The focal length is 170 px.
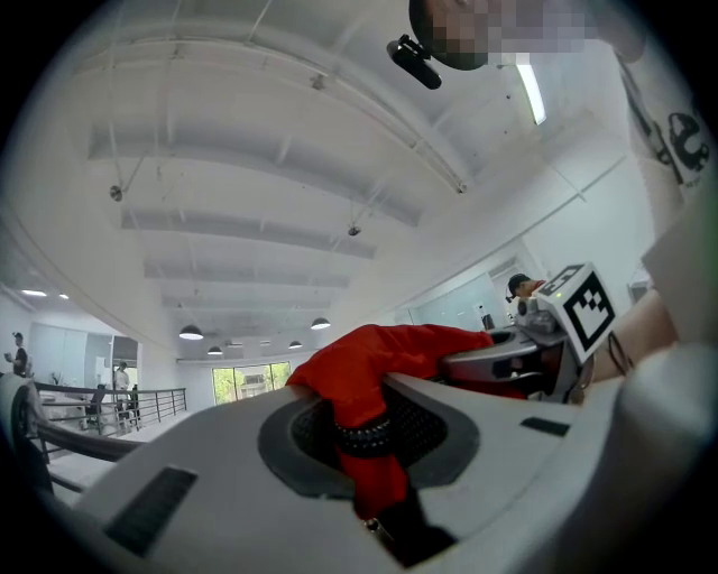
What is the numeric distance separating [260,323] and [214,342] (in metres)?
1.92

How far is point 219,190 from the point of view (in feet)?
6.12

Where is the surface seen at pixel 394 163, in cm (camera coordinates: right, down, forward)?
(49.1, -189.3, 220.5)

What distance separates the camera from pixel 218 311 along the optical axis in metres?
4.20

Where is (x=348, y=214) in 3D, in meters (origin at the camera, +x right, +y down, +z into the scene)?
(-0.263, -1.416, 3.118)

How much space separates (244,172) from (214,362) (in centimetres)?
657.4

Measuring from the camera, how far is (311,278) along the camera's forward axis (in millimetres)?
4684

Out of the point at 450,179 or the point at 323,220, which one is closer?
the point at 450,179

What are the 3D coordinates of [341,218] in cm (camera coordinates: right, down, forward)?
(-39.7, -136.5, 315.7)

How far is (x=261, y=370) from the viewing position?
5828mm

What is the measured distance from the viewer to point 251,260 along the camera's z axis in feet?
11.31

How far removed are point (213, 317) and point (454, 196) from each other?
7.39 m

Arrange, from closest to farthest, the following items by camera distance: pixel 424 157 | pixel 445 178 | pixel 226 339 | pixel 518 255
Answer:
pixel 424 157 < pixel 445 178 < pixel 518 255 < pixel 226 339

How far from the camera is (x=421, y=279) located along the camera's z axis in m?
3.40

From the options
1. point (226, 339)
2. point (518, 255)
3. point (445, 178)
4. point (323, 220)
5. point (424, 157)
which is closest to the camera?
point (424, 157)

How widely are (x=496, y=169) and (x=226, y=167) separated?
13.405ft

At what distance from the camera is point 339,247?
3837 millimetres

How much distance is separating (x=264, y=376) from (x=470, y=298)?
7860mm

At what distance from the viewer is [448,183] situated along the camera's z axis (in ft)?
7.86

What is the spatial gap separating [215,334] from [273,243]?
4.87 meters

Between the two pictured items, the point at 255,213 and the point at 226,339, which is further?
the point at 226,339

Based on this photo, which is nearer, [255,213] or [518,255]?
[255,213]

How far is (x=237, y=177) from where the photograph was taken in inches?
71.76
